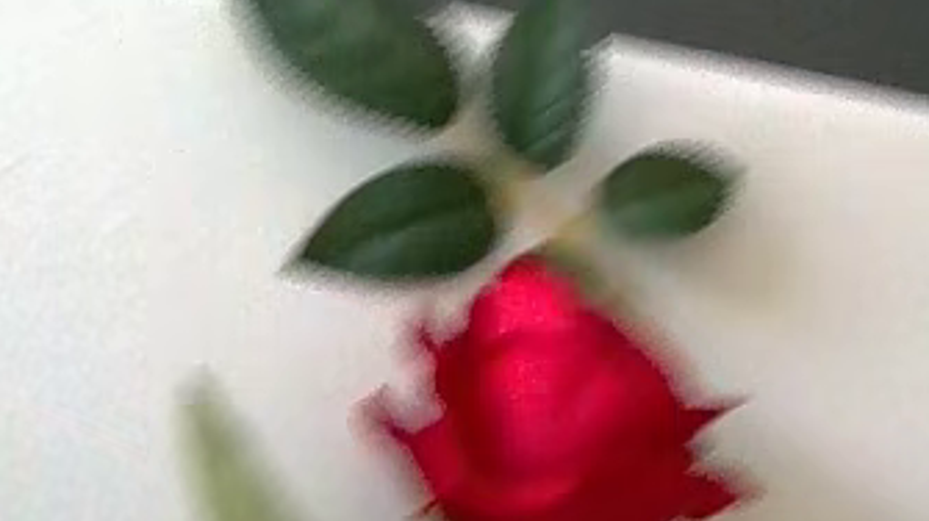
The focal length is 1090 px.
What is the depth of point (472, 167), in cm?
30.5
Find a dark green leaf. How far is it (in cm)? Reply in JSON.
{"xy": [539, 76], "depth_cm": 32.0}
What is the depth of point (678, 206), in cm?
31.6
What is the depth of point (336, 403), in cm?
28.4
